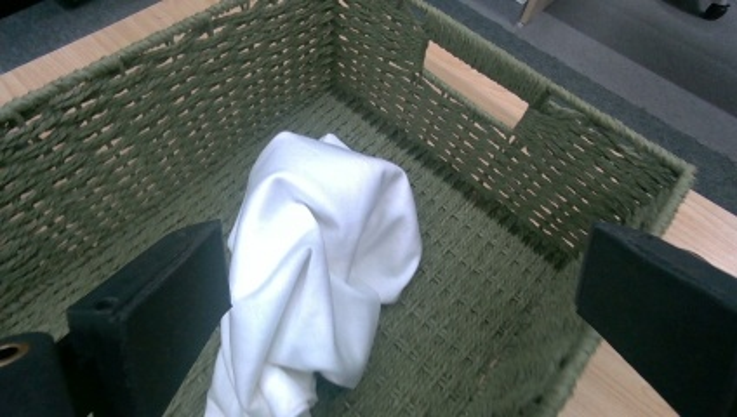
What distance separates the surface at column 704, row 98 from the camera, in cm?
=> 127.0 centimetres
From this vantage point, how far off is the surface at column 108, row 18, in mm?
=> 1224 millimetres
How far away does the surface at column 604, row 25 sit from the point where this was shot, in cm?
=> 142.5 centimetres
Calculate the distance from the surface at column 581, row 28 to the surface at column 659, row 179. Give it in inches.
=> 59.8 inches
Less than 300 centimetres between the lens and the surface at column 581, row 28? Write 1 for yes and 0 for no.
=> 1
